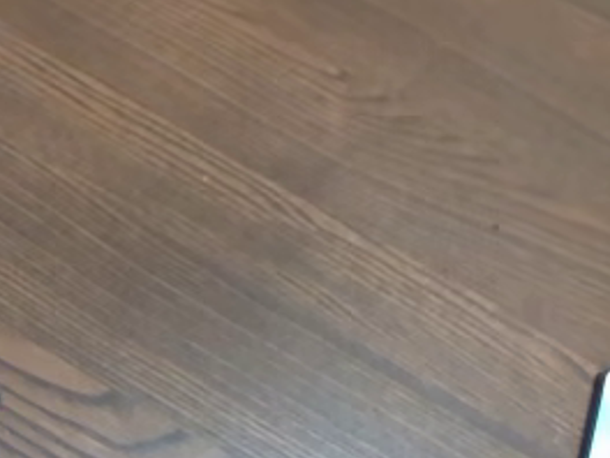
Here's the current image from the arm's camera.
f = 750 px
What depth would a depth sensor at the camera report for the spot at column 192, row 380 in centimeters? 40.2cm.
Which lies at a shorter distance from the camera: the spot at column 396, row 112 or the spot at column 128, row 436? The spot at column 128, row 436.
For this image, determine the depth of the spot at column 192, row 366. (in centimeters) 40.5cm.
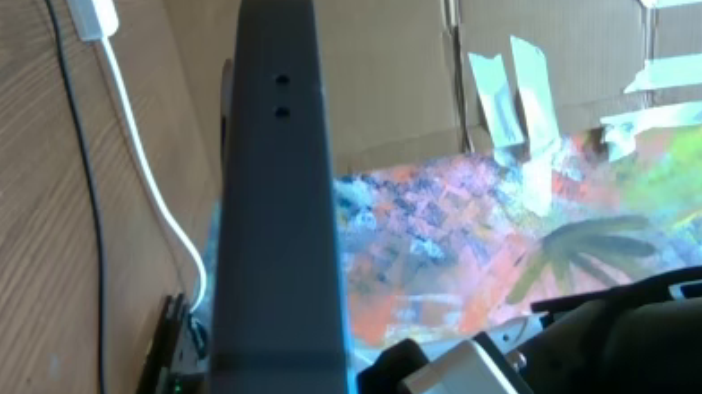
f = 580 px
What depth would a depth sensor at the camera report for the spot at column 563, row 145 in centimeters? 109.0cm.
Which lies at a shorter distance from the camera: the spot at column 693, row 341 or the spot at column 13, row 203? The spot at column 693, row 341.
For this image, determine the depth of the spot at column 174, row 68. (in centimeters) 84.7cm.
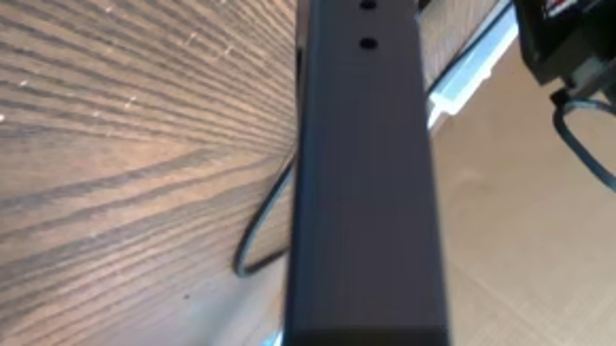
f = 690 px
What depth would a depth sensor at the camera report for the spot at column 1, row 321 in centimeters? 17.5cm.
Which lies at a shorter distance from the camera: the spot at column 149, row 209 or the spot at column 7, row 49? The spot at column 7, row 49.
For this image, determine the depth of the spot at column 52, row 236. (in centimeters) 16.5cm.
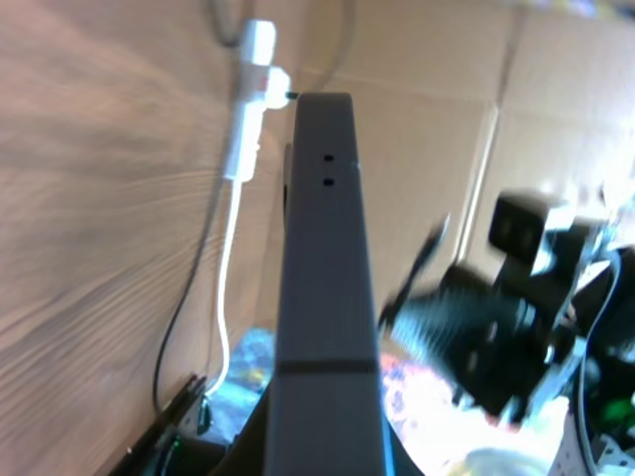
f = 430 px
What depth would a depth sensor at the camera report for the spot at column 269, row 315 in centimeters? 101.7cm.
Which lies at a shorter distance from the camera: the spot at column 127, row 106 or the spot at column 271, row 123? The spot at column 127, row 106.
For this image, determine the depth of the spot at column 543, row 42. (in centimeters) 90.4cm.
